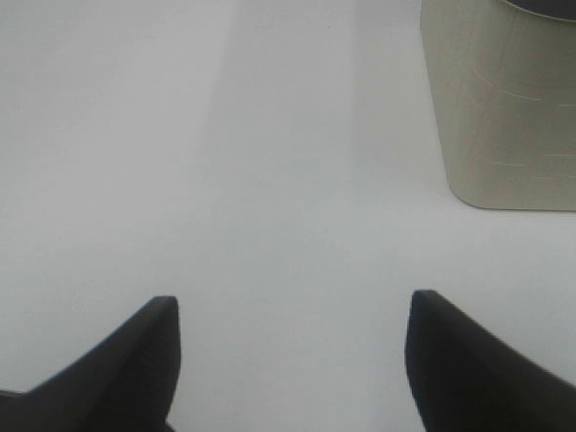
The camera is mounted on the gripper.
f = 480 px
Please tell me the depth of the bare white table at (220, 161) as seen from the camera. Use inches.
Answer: 18.4
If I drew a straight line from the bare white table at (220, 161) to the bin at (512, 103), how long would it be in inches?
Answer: 10.2
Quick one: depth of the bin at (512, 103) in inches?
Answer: 12.7
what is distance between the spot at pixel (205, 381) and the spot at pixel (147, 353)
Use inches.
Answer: 10.3
